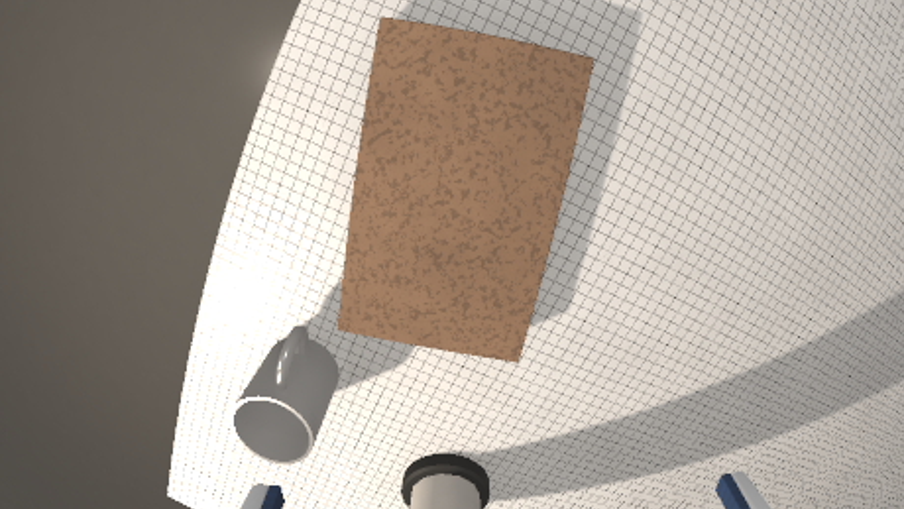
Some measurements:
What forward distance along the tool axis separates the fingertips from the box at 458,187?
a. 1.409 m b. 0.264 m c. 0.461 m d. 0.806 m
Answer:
b
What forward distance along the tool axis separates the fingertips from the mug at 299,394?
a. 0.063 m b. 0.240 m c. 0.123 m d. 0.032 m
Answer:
b
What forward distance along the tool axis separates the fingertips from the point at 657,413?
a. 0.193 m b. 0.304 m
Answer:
b
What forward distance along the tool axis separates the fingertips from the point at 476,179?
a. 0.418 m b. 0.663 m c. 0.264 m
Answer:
c
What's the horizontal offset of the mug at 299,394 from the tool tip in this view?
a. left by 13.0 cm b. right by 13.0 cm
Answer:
a
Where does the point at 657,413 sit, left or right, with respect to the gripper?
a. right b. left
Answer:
a
